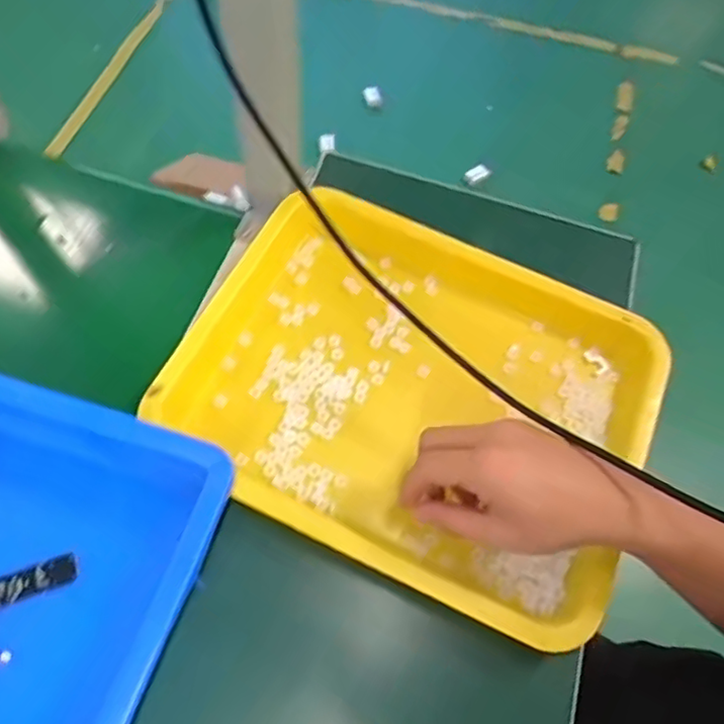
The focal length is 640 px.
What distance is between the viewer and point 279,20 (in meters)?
0.416

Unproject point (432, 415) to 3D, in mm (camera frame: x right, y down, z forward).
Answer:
(53, 40, 479)

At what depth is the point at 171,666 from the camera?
484mm

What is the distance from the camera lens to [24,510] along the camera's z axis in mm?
422

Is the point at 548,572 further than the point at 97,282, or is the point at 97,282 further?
the point at 97,282

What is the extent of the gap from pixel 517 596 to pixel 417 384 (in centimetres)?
16.6

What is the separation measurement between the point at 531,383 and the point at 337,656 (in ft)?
0.884

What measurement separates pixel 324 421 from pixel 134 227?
0.523m

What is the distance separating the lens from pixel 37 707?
38.3 centimetres

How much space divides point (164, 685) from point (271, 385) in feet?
0.784

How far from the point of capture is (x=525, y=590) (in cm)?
42.1

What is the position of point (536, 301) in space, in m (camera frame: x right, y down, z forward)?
(0.140, -0.048, 0.508)

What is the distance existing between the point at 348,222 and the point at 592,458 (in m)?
0.281

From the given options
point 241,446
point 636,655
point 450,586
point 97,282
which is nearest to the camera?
point 450,586

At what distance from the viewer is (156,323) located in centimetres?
92.3

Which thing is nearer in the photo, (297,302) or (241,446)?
(241,446)

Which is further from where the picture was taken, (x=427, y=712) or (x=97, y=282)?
(x=97, y=282)

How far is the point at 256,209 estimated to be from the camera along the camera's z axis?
0.566 meters

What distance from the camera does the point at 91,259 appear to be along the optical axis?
0.845m

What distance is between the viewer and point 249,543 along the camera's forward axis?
20.81 inches

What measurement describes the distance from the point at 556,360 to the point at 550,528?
0.184 m

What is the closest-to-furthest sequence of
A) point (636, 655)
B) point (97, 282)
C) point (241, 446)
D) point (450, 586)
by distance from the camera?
point (450, 586) → point (241, 446) → point (636, 655) → point (97, 282)

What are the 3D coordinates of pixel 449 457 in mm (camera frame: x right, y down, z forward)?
(52, 56, 374)
